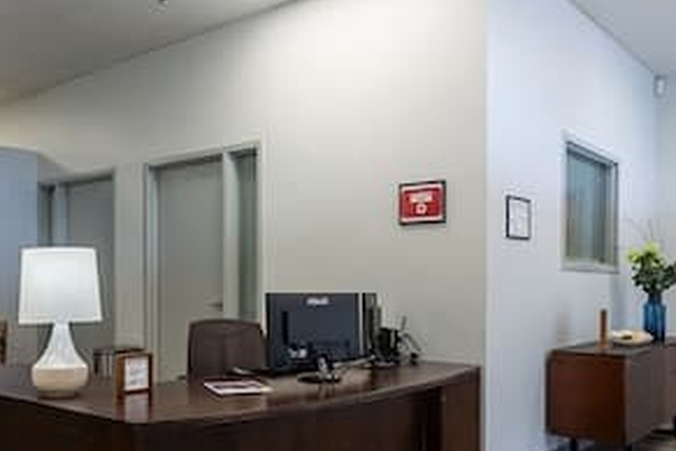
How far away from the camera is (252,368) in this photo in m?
3.56

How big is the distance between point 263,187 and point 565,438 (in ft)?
8.99

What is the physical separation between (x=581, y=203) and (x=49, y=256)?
406 cm

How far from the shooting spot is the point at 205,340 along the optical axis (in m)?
3.49

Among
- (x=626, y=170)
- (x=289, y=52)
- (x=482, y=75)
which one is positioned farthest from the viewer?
(x=626, y=170)

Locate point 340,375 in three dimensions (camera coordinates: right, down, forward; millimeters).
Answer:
(10, 750, 3285)

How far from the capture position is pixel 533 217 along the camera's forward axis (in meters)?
4.32

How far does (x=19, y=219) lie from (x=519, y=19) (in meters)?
5.24

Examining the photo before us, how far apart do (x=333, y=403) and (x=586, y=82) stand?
3.62 metres

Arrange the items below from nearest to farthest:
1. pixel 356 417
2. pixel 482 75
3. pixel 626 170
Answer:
1. pixel 356 417
2. pixel 482 75
3. pixel 626 170

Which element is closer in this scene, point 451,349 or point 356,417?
point 356,417

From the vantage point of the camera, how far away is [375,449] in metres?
3.19

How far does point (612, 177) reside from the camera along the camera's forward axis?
5676 mm

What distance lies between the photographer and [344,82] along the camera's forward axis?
447 cm

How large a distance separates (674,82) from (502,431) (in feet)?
14.1

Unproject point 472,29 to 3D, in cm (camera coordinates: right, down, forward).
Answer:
(75, -109, 394)

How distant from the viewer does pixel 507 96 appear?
4.07 meters

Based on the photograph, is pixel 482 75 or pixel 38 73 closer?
pixel 482 75

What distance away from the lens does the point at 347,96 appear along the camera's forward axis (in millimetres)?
4448

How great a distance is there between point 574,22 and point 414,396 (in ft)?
10.1

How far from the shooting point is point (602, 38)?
216 inches

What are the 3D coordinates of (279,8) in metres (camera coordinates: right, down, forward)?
(-0.41, -1.50, 4.90)

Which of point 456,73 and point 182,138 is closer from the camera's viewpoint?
point 456,73
